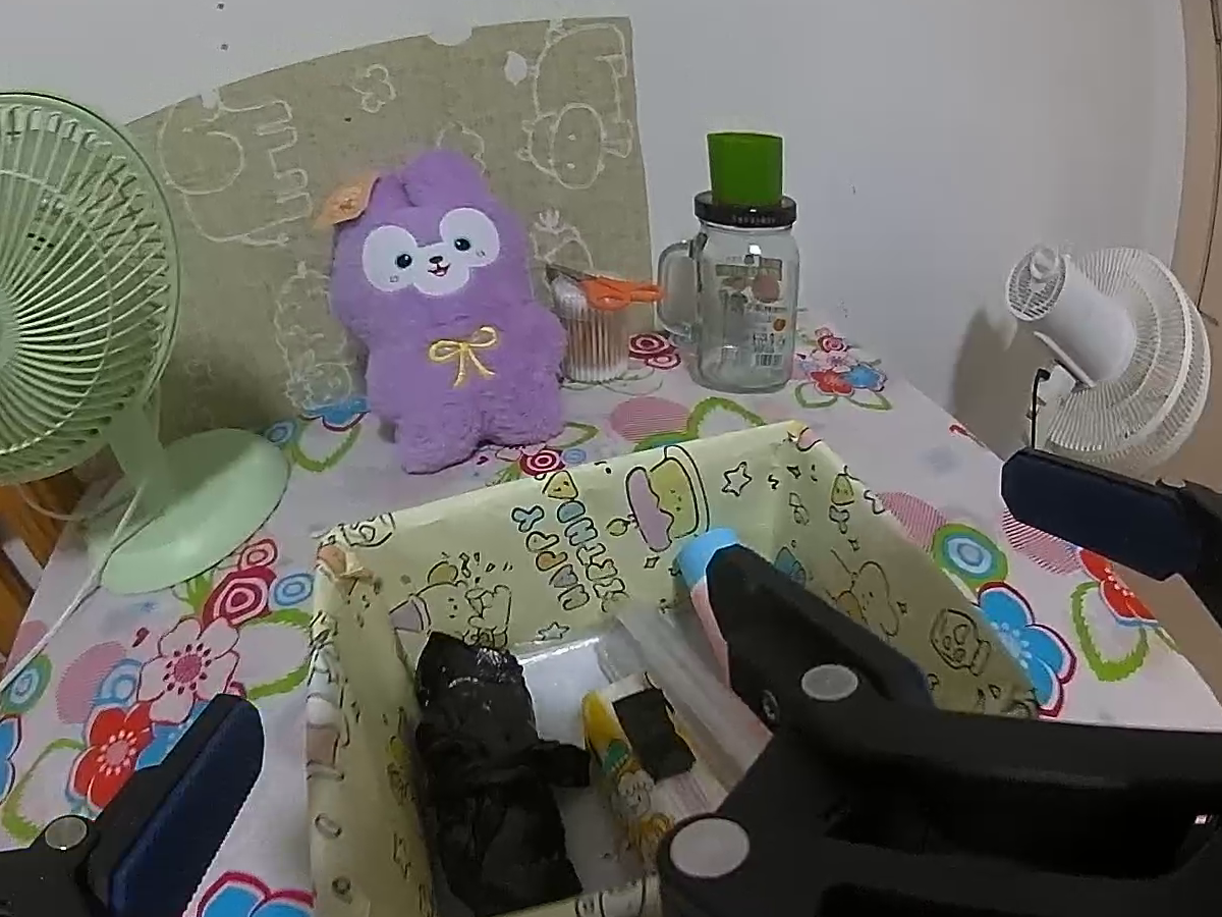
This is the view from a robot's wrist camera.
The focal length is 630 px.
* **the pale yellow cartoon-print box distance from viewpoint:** 9 inches
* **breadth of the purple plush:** 5 inches
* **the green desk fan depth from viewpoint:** 8 inches
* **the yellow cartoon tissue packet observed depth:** 7 inches
